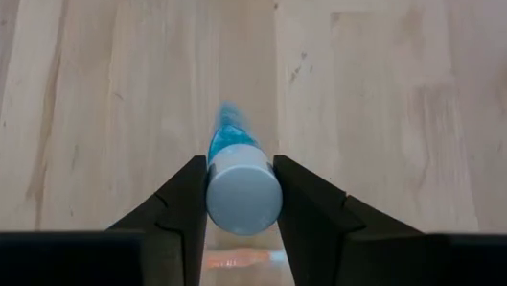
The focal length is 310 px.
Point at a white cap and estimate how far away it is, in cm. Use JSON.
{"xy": [243, 189], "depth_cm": 8.5}
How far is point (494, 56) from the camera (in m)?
0.24
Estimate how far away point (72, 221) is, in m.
0.24
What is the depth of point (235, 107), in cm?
24.8
